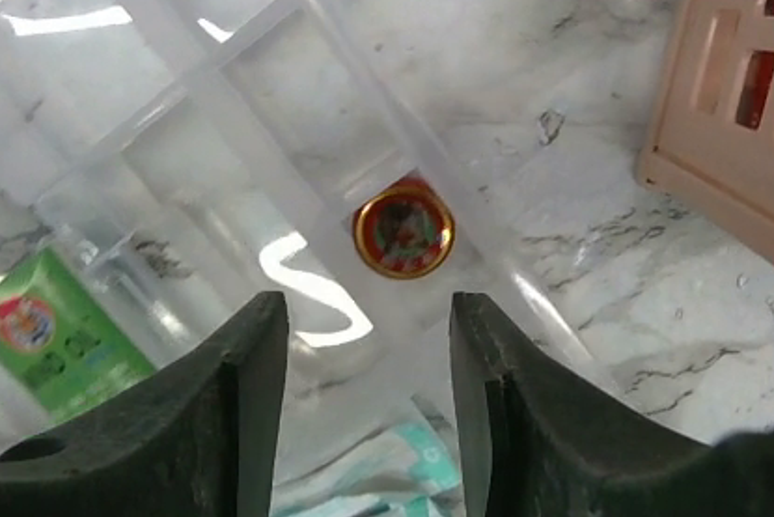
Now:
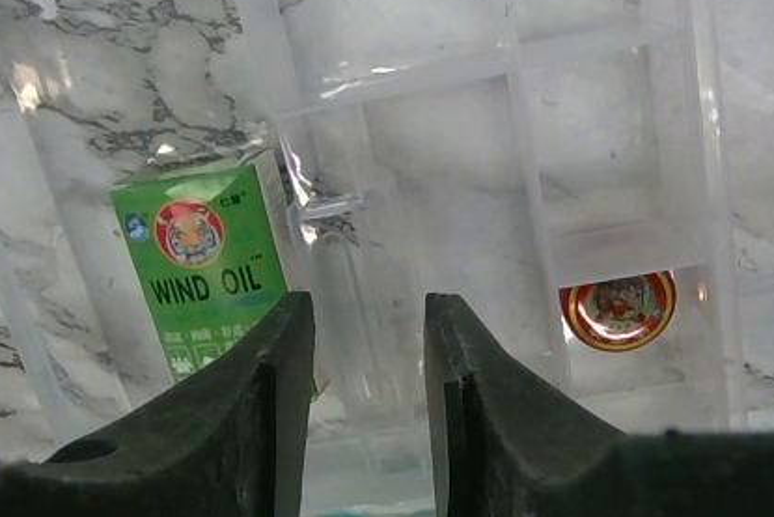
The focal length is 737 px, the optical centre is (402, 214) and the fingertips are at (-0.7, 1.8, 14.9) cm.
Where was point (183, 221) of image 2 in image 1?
[15, 315]
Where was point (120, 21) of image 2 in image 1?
out of view
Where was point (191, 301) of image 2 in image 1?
[55, 376]
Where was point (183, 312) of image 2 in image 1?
[55, 388]
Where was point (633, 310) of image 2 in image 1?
[415, 237]
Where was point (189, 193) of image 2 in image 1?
[8, 291]
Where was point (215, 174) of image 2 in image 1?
[25, 268]
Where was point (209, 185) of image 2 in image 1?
[23, 278]
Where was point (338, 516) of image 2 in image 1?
[280, 512]
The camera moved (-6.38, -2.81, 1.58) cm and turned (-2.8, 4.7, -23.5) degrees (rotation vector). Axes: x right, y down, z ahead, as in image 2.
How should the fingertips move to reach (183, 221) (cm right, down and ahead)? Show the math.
In image 1: (15, 315)
Lens distortion: small
Corrected for the turn = (15, 315) rotated by (2.8, -4.7, 23.5) degrees = (-66, 101)
Parallax in x = -66 − 183 = -249 px
Pixels from centre = -66 − 402 = -468 px
Depth = (focal length × move right − pixels from centre × move ahead) / parallax = (737 × (-6.38) − (-468) × 1.58) / (-249) = (-4702.06 − (-739.44)) / (-249) = -3962.62 / (-249) = 15.9 cm
Right of the camera = (x − centre x) × depth / focal length = (183 − 402) × 15.9 / 737 = -4.7 cm
Down from the camera = (y − centre y) × depth / focal length = (221 − 214) × 15.9 / 737 = 0.2 cm
Offset = (right, down, depth) − fingertips = (-4.7, 0.2, 15.9) − (-0.7, 1.8, 14.9) = (-4.0, -1.6, 1.0) cm
Would closing now pinch that exact spot? no
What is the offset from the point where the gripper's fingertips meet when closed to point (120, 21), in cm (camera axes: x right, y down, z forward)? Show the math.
In image 1: out of view, so can't triangulate
Depth by eye ≈ 16.4 cm
Right of the camera = (x − centre x) × depth / focal length = (120 − 402) × 16.4 / 737 = -6.3 cm
Down from the camera = (y − centre y) × depth / focal length = (21 − 214) × 16.4 / 737 = -4.3 cm
Offset = (right, down, depth) − fingertips = (-6.3, -4.3, 16.4) − (-0.7, 1.8, 14.9) = (-5.6, -6.1, 1.5) cm
Would closing now pinch that exact spot? no
